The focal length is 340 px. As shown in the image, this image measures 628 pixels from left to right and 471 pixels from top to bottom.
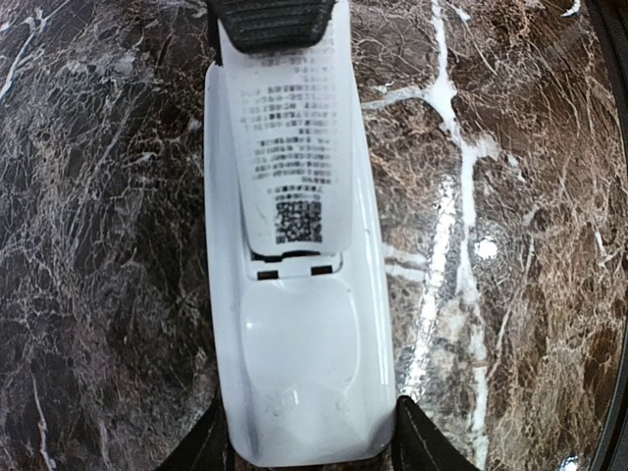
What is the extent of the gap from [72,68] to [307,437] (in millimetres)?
178

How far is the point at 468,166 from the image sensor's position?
4.38 inches

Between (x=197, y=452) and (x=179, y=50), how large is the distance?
142mm

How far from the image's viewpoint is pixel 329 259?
0.273 ft

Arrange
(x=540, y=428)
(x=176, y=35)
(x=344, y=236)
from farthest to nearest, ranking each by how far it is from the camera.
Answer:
(x=176, y=35) → (x=540, y=428) → (x=344, y=236)

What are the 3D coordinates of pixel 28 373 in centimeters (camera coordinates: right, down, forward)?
(-11.1, 5.5, 9.5)

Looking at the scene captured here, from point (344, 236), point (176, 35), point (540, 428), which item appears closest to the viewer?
point (344, 236)

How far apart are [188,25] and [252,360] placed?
137mm

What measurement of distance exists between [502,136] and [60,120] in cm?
18.6

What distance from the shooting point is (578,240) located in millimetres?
107

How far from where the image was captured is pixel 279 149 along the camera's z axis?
6.3 centimetres

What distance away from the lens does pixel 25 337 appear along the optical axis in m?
0.098

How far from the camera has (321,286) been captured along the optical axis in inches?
3.24

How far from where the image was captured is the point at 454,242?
0.106m

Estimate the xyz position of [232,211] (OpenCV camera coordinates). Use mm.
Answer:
(-19, -7, 88)

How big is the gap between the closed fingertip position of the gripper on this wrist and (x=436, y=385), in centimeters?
4.1

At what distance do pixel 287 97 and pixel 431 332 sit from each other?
84 mm

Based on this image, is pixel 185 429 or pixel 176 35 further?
pixel 176 35

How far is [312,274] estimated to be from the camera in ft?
0.272

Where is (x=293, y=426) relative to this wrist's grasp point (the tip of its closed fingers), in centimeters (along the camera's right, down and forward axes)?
(-0.5, -0.5, -1.5)

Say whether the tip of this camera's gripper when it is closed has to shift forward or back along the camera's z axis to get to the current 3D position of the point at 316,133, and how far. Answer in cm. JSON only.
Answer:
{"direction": "back", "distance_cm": 3.2}

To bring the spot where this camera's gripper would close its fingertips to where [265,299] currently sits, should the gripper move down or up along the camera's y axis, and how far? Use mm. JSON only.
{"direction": "up", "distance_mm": 38}

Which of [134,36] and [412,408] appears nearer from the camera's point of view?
[412,408]

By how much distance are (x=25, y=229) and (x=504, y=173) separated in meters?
0.193

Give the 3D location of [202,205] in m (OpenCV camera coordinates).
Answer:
(-0.034, -0.010, 0.108)

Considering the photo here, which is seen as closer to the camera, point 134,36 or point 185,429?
point 185,429

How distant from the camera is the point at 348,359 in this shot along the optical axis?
3.17 inches
